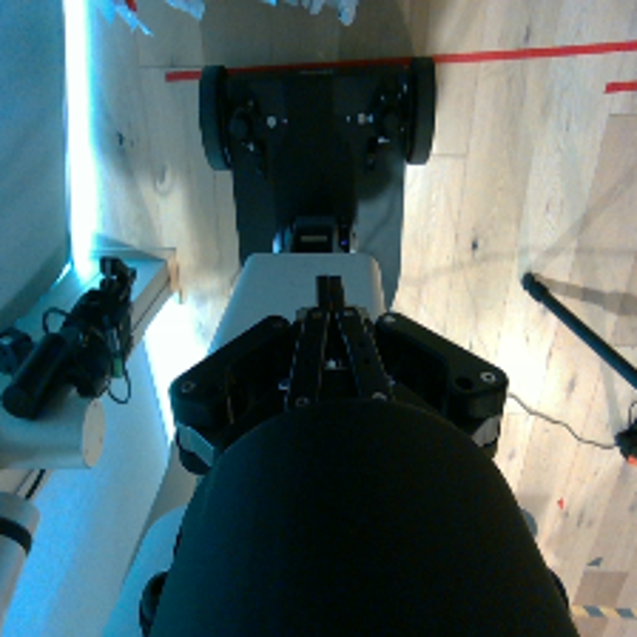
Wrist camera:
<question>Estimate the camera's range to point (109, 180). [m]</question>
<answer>1.030 meters</answer>
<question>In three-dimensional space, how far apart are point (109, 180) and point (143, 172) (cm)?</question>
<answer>10.0 centimeters</answer>
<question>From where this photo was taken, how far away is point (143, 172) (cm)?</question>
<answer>101.7 centimeters</answer>
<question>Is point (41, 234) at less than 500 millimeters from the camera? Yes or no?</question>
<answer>No</answer>
